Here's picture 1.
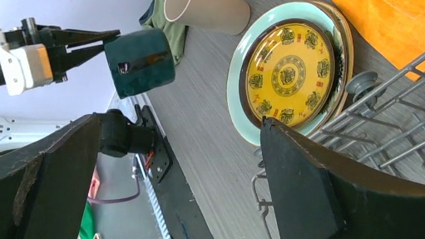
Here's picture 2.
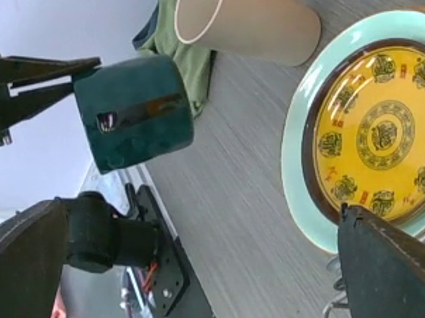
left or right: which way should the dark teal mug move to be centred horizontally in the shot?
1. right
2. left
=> 1
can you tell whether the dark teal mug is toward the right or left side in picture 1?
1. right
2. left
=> 2
